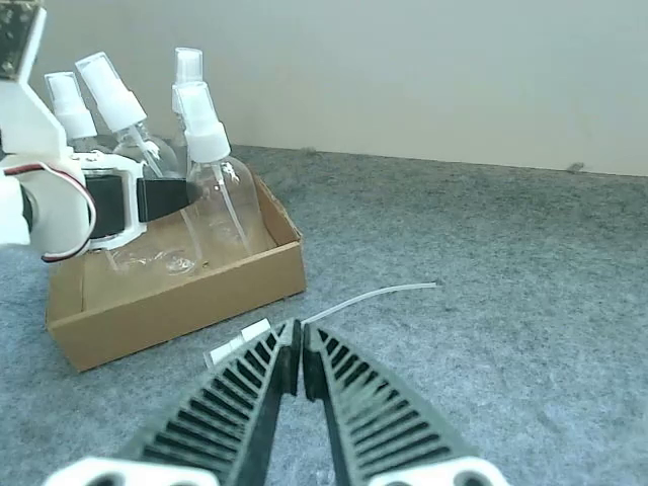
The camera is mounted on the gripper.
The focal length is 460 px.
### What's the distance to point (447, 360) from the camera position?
0.259m

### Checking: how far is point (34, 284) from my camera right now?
0.361m

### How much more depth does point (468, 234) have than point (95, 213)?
0.132m

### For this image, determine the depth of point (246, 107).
0.525m

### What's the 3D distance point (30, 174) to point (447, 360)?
0.229m

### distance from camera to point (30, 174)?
0.206m

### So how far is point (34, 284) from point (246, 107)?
0.283m

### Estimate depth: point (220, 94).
0.529m

